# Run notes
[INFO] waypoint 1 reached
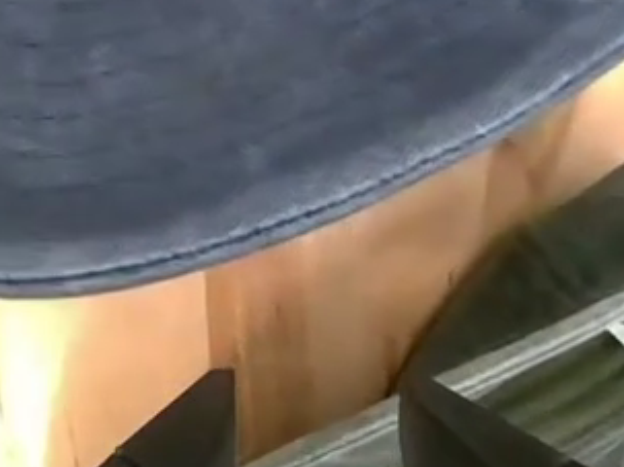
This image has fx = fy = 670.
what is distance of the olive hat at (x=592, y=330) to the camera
16.4 cm
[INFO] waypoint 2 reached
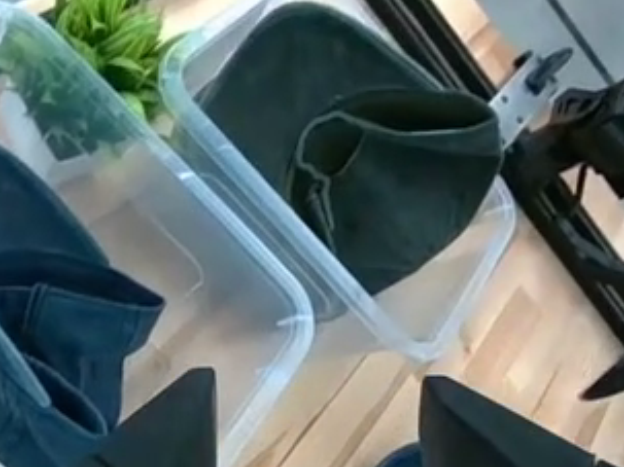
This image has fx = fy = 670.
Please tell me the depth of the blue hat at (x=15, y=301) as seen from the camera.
38.0 cm
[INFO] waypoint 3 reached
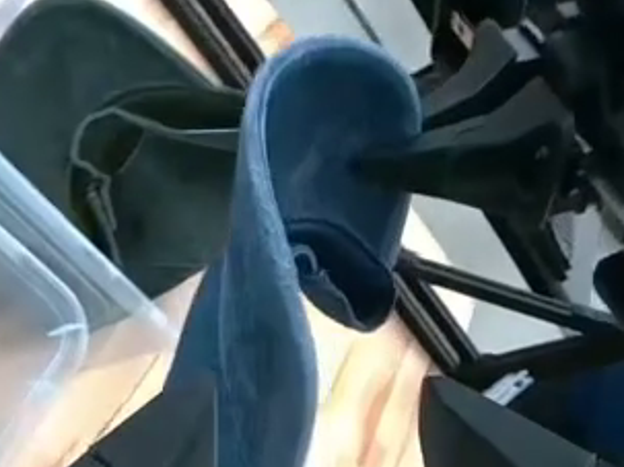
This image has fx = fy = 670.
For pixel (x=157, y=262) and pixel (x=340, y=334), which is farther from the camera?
Pixel (x=340, y=334)
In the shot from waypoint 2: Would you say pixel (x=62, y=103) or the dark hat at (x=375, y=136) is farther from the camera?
The dark hat at (x=375, y=136)
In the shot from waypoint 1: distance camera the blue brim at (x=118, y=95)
8.8 cm
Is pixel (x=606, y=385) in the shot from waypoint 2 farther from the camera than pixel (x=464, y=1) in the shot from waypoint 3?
Yes
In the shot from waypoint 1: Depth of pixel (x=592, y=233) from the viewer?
17.8 cm
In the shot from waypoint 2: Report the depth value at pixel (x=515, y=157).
76.0 cm
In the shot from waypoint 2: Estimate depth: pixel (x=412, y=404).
59.6 cm
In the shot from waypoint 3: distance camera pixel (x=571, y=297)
111.4 cm
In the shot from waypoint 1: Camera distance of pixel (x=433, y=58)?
10.0 cm
